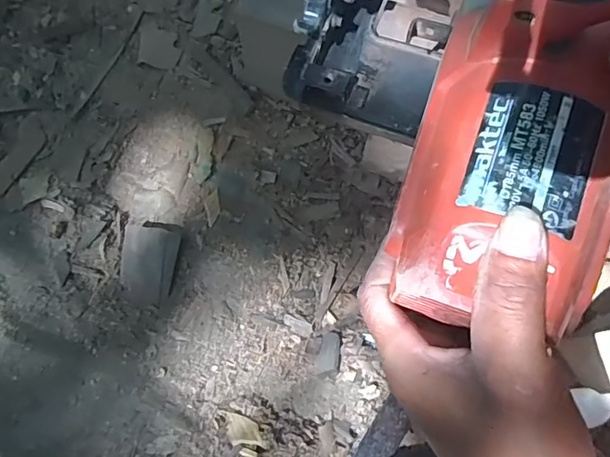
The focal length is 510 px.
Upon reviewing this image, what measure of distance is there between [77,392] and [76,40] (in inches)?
17.15

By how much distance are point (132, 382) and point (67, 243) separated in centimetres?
17.6

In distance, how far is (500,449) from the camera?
0.186 metres

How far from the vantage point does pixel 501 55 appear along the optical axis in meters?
0.224

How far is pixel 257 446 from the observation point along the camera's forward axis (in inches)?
19.57

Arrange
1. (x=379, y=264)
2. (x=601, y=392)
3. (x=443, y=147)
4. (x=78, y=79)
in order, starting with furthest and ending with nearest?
1. (x=78, y=79)
2. (x=601, y=392)
3. (x=379, y=264)
4. (x=443, y=147)

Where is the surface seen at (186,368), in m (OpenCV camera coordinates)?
(-0.124, 0.147, 0.530)

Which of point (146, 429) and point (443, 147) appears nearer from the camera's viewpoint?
point (443, 147)

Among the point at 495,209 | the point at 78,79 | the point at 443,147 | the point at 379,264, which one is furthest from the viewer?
the point at 78,79

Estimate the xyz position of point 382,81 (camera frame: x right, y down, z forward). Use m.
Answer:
(0.048, -0.092, 0.319)

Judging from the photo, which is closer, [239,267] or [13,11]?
[239,267]

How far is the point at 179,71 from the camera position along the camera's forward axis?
629mm

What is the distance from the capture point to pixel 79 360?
53.5cm

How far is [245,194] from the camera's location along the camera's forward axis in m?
0.579

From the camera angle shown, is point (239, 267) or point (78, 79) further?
point (78, 79)

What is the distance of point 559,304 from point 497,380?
0.138 feet

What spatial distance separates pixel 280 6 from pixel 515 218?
1.292 feet

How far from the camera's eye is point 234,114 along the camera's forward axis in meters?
0.602

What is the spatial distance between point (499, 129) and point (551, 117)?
0.81 inches

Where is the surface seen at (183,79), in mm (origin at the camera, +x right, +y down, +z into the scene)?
(-149, -183, 624)

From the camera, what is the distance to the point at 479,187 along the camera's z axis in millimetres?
209

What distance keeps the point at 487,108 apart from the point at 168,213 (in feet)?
1.418

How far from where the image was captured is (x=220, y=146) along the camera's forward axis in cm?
59.7
